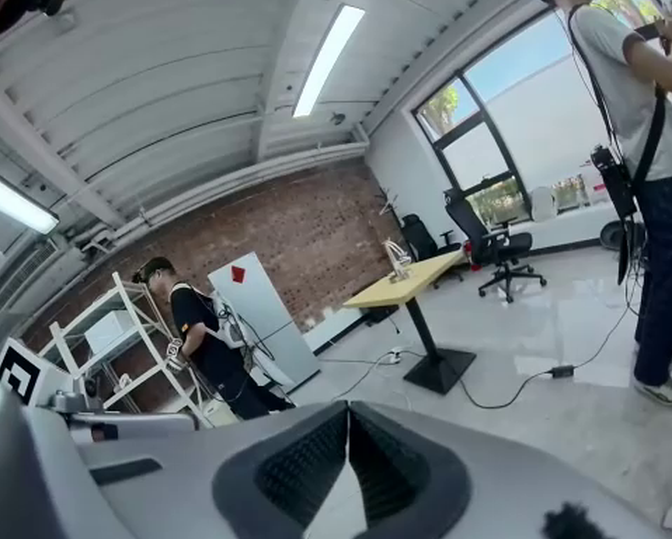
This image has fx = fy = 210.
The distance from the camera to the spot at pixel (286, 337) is 2.17 meters.
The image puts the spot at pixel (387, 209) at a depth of 3.49 meters.
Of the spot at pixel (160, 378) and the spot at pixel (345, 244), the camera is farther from the spot at pixel (345, 244).
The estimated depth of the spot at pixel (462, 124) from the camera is 2.42 meters.
